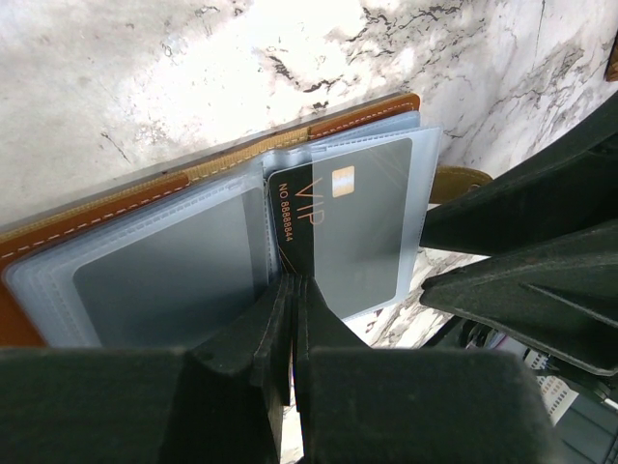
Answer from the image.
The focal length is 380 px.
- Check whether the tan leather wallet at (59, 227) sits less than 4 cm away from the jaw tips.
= No
